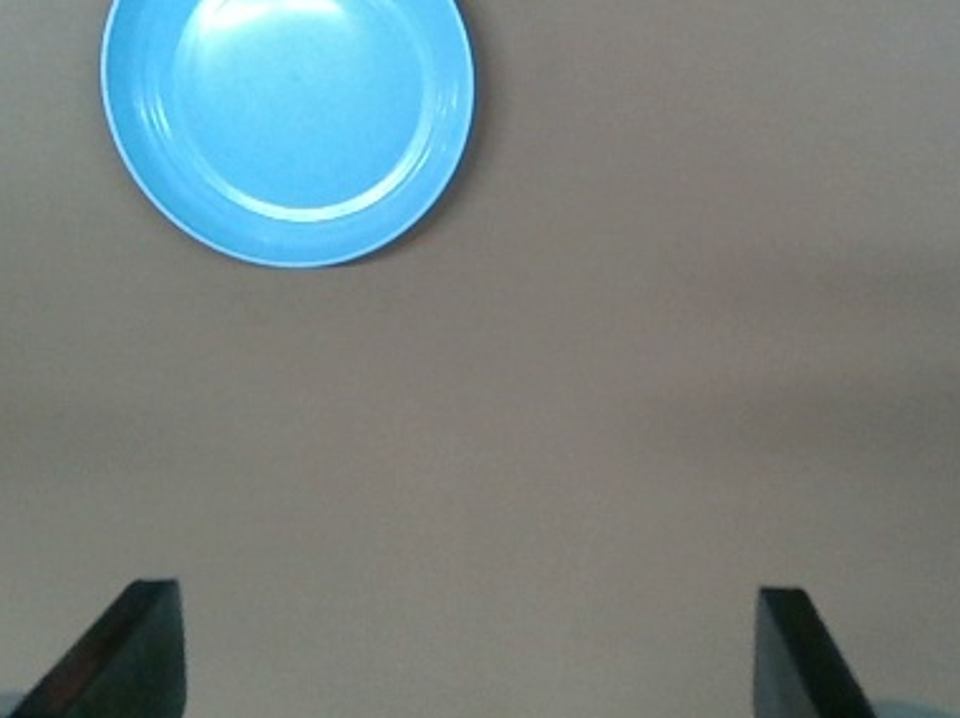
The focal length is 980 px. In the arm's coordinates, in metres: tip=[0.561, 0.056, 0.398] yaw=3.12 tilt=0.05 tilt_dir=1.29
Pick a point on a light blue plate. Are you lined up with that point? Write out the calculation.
Light blue plate: at (288, 74)
Where the gripper would land: (527, 243)
Error right in the image ≈ -0.130 m
Error up in the image ≈ 0.096 m
Image right, in the arm's axes = (cos(yaw), sin(yaw)) = (cos(3.12), sin(3.12)) = (-1.000, 0.022)
Image up, in the arm's axes = (-sin(yaw), cos(yaw)) = (-0.022, -1.000)
Move = error right * image right + error up * image up = -0.130 * (-1.000, 0.022) + 0.096 * (-0.022, -1.000) = (0.128, -0.099) m
Target = tip + move = (0.561, 0.056) + (0.128, -0.099) = (0.689, -0.043) m
Distance to move = sqrt(0.128^2 + (-0.099)^2) = 0.162 m
Lined up (within 0.02 m)? 0.162 >= 0.02, so no
